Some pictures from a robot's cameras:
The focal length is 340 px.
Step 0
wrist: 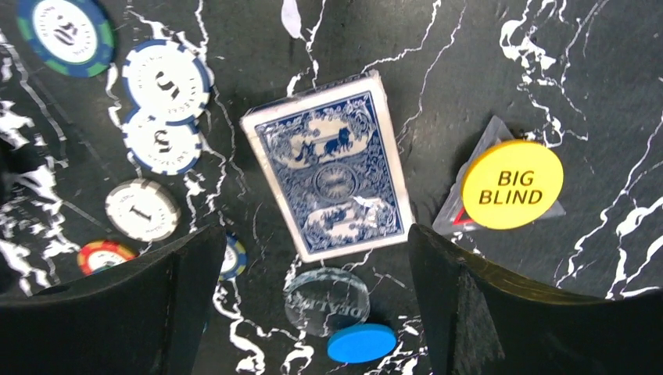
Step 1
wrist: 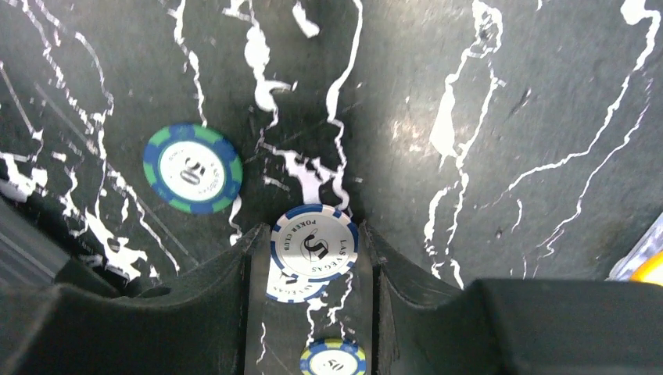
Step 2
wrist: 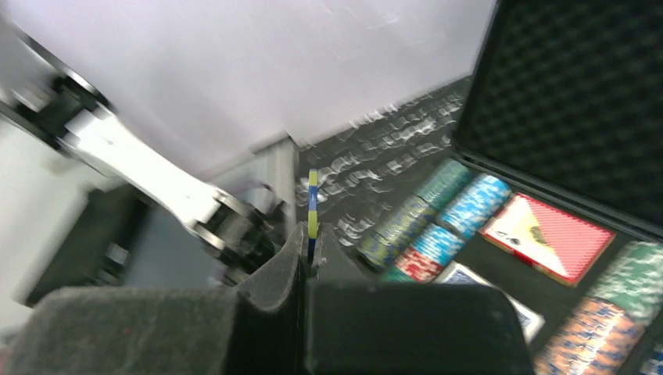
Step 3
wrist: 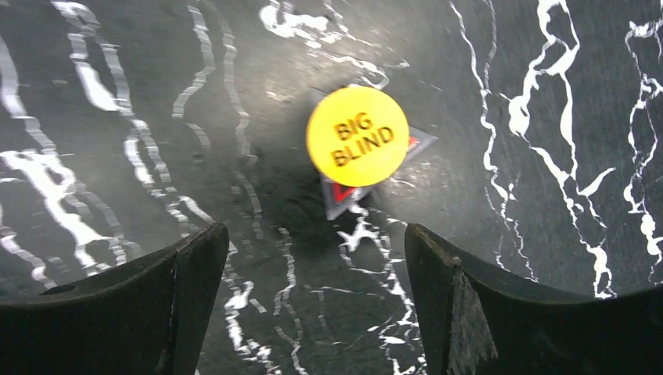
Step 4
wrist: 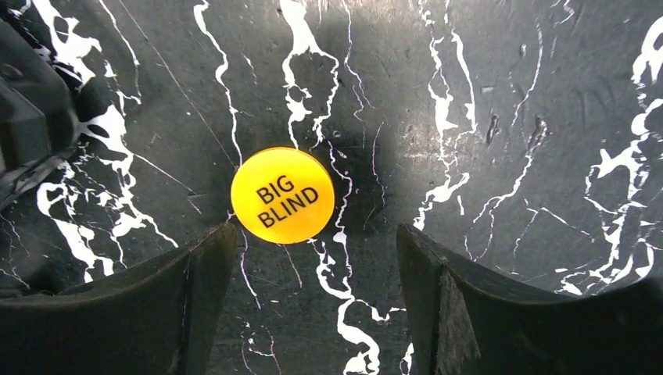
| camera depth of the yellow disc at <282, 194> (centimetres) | 16 |
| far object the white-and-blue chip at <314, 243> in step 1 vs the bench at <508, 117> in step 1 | white-and-blue chip |
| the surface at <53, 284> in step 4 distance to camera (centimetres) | 19 |
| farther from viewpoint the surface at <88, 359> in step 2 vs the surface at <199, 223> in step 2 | surface at <199, 223> in step 2 |
